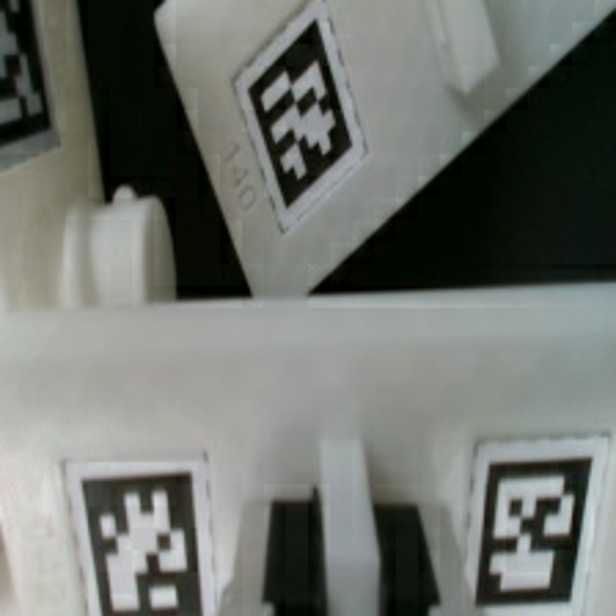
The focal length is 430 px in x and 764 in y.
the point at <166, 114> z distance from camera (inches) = 5
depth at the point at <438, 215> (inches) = 5
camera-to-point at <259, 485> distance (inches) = 3
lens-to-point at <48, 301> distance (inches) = 4
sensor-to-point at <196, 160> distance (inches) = 5
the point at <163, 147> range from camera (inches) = 5
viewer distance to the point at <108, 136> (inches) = 5
